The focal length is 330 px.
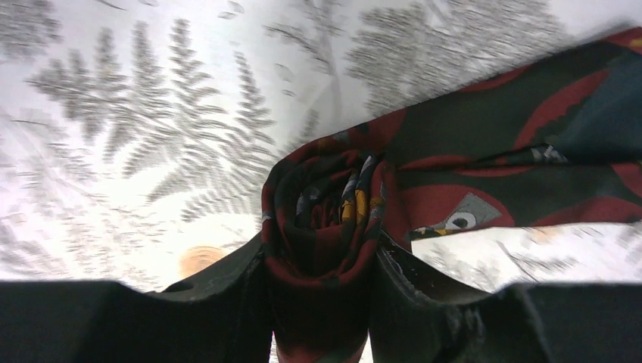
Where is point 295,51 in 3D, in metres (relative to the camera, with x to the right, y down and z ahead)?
(-0.013, -0.060, 0.146)

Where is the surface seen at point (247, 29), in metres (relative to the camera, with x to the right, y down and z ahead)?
(-0.034, -0.069, 0.144)

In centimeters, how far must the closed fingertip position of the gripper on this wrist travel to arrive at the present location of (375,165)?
3.6

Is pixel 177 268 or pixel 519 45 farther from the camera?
pixel 177 268

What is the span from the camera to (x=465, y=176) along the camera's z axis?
15.8 centimetres

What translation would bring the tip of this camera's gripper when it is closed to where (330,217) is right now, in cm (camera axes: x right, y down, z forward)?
(0.4, -0.5, -1.0)

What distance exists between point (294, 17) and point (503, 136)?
10.9 centimetres

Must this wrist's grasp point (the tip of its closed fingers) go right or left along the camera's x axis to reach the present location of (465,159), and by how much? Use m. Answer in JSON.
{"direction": "right", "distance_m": 0.069}

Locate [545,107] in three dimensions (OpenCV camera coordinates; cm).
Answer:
(9.8, -3.4, 14.4)

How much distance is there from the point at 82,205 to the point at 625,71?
0.915ft

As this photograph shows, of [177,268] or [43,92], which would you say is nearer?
[43,92]

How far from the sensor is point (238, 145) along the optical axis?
16.6 centimetres

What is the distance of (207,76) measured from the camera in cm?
15.4

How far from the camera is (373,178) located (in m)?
0.142

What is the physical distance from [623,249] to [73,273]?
12.83 inches

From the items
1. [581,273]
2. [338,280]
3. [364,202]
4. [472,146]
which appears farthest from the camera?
[581,273]

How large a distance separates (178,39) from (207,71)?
1.8 centimetres

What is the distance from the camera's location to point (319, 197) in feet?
0.472

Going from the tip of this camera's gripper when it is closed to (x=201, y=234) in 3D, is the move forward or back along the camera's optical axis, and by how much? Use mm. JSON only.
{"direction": "forward", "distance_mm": 42}

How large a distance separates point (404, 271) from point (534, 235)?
4.98 inches

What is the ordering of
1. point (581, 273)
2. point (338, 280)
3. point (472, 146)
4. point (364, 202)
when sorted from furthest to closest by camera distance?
point (581, 273) > point (472, 146) > point (364, 202) > point (338, 280)

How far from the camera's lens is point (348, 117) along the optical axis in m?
0.156

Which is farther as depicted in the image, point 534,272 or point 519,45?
point 534,272

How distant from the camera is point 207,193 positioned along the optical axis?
180 millimetres

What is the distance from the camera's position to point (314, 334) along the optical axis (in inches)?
4.27

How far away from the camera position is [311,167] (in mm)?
151

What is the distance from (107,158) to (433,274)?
17.7 centimetres
